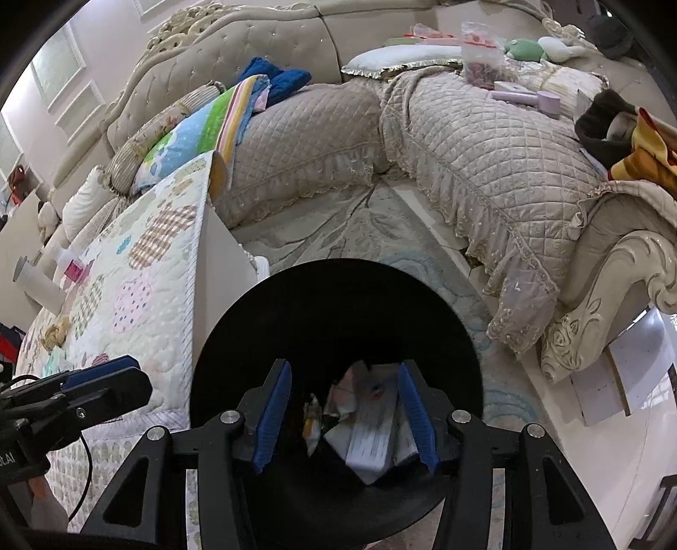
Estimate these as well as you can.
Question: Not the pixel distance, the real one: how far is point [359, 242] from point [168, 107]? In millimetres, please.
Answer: I'd say 1064 mm.

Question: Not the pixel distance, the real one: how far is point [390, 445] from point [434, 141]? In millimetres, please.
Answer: I'd say 743 mm.

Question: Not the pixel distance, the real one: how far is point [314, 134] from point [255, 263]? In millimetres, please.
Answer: I'd say 550 mm.

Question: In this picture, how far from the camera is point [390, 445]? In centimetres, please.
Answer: 22.4 cm.

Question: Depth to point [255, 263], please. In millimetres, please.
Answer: Roughly 693 mm from the viewpoint.

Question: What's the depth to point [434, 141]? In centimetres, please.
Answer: Depth: 65.4 cm.

